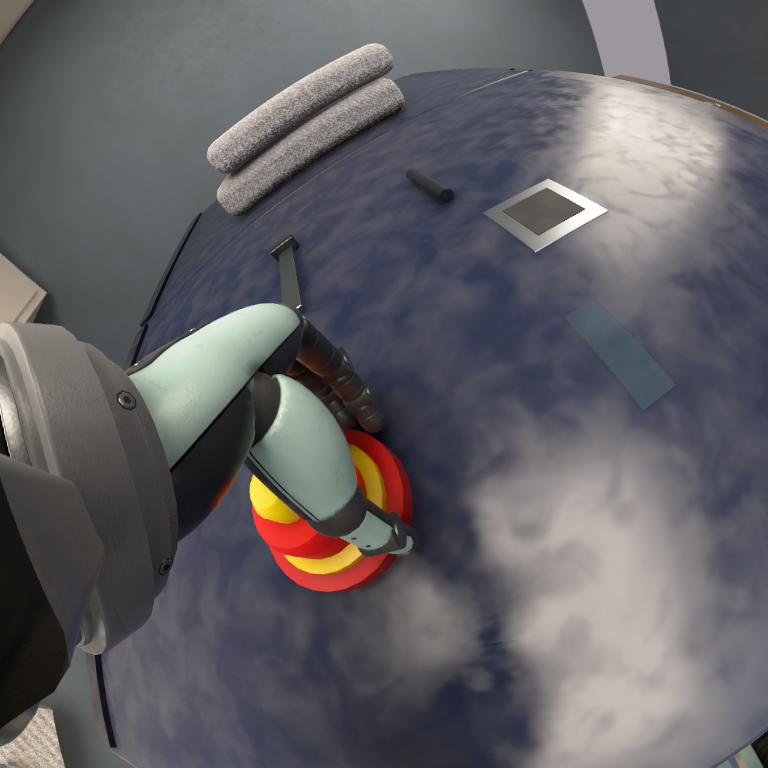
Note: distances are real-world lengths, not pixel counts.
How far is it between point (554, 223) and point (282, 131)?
65.0cm

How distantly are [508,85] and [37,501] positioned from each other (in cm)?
79.1

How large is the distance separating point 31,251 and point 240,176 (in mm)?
1769

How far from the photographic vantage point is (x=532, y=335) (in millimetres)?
191

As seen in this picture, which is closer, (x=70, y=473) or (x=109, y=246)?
(x=70, y=473)

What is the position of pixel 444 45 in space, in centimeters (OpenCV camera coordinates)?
(29.8, -166.6, 106.4)

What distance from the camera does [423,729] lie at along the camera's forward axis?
10.5 centimetres

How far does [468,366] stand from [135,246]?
196.1 centimetres

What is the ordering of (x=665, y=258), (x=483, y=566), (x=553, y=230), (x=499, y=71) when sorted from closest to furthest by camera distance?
1. (x=483, y=566)
2. (x=665, y=258)
3. (x=553, y=230)
4. (x=499, y=71)

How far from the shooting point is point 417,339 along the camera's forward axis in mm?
234

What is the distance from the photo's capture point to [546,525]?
13.7cm

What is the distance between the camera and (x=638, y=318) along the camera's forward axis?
6.26 inches

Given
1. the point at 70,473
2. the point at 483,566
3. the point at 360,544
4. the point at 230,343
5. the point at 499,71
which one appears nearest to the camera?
the point at 70,473

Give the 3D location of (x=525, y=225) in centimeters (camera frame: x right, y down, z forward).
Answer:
(11.3, -12.7, 23.6)

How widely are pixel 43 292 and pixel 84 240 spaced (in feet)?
1.40

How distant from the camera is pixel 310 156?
0.63m

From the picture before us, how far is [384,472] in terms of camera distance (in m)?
0.18

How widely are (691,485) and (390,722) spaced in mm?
188

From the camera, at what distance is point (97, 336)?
1.64 metres

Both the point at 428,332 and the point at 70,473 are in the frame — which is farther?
the point at 428,332

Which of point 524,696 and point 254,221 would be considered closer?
point 524,696

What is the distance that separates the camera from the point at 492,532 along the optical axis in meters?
0.15

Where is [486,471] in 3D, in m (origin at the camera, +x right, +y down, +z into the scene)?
(0.053, 0.045, 0.166)
